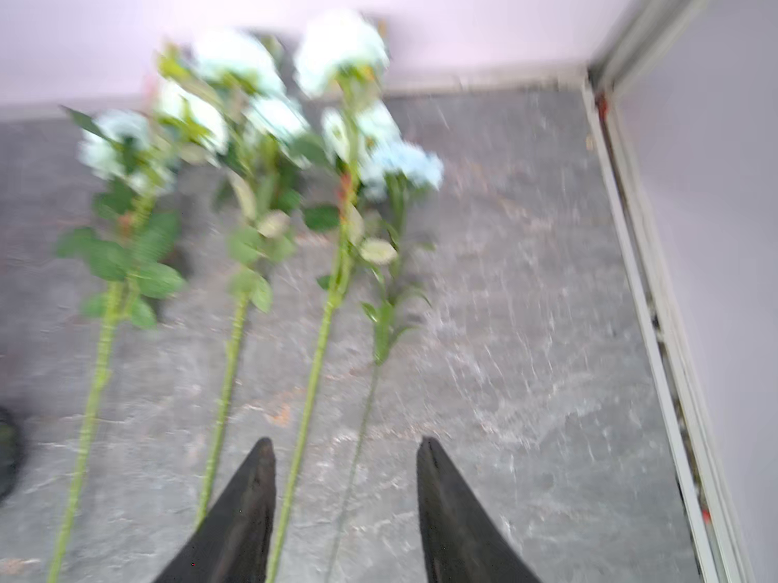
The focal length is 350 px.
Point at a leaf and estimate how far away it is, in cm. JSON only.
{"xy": [161, 280], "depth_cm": 32.5}
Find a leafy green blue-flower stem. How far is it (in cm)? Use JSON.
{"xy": [345, 250], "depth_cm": 30.6}
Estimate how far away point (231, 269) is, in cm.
34.5
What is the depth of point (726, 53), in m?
0.286
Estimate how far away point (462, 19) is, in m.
0.349
